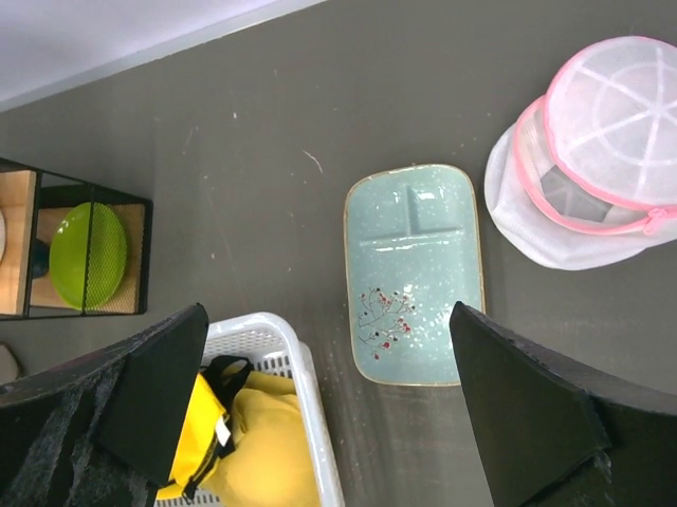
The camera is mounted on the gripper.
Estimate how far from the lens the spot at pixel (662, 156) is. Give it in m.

0.330

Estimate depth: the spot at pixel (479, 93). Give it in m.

0.432

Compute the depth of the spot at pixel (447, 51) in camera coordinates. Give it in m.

0.449

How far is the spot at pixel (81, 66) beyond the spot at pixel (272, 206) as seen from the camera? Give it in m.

0.143

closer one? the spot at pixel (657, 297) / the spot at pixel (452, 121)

spot at pixel (657, 297)

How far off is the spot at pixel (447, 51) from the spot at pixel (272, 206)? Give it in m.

0.266

